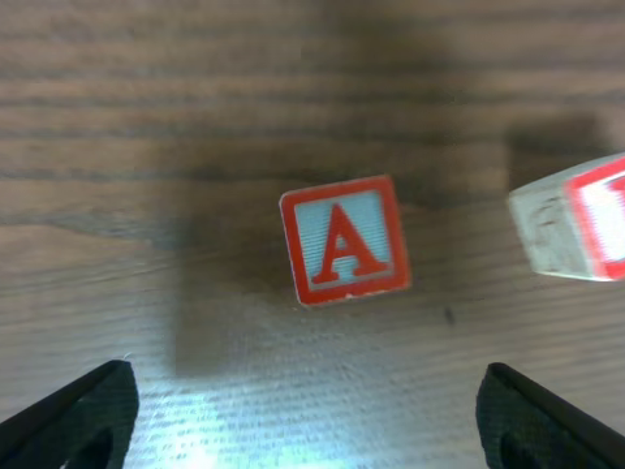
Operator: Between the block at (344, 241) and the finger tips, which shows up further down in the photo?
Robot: the finger tips
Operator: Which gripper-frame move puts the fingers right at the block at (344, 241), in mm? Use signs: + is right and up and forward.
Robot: 11, 23, 27
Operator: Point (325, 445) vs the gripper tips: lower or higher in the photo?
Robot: lower
